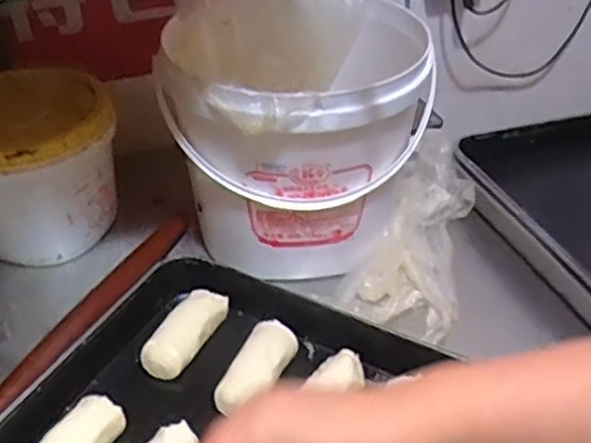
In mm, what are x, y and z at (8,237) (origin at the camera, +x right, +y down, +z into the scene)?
(-312, 17, 749)

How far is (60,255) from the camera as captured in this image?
0.775 m

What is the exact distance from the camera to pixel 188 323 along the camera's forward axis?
667 mm

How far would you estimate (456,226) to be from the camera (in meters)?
0.819

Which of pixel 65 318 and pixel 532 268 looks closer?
pixel 65 318

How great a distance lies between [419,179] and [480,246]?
11.1 cm

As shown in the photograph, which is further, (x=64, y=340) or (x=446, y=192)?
(x=446, y=192)

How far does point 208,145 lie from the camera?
25.79 inches

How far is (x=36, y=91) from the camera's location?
0.762 metres

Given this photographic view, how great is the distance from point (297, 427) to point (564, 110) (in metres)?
1.346

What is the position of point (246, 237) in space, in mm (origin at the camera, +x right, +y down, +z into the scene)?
(-52, 17, 729)

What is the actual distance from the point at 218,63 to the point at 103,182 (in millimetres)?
192

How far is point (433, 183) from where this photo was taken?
839 millimetres

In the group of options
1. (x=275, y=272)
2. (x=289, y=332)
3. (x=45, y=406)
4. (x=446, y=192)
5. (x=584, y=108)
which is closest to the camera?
(x=45, y=406)

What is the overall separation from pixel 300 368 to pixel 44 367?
9.27 inches

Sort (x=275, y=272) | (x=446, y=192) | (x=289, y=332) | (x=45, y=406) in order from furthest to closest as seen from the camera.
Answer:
1. (x=446, y=192)
2. (x=275, y=272)
3. (x=289, y=332)
4. (x=45, y=406)

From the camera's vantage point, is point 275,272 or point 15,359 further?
point 275,272

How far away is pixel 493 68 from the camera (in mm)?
1054

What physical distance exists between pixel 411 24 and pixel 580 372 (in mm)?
499

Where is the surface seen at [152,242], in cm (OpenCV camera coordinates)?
(-16.0, 2.3, 77.2)

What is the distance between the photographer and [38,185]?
0.715m

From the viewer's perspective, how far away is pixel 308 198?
66.3 centimetres

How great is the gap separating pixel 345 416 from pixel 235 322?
36.1 centimetres
